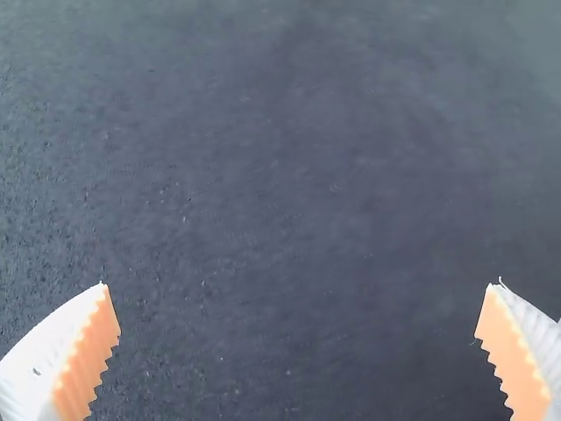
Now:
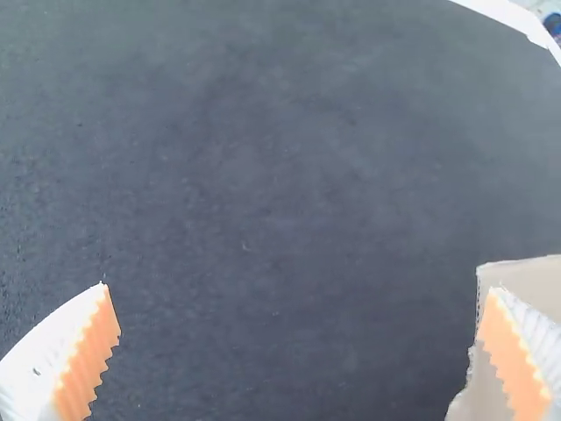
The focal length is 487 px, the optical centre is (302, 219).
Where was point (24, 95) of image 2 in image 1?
[87, 46]
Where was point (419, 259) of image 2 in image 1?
[507, 202]
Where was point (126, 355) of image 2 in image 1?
[208, 303]
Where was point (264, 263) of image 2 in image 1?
[355, 203]
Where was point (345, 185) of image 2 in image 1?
[431, 127]
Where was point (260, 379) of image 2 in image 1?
[355, 325]
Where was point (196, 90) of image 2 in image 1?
[272, 36]
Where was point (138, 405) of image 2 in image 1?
[222, 358]
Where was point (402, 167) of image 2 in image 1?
[484, 111]
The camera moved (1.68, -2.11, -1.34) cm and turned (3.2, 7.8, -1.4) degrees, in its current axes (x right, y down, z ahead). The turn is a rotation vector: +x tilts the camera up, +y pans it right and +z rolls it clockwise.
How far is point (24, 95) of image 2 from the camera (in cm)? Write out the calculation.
In image 1: (87, 46)
Lens distortion: too large to triangulate
Estimated depth ≈ 30.1 cm
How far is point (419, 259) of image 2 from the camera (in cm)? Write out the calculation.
In image 1: (507, 202)
Lens distortion: too large to triangulate
Estimated depth ≈ 36.7 cm
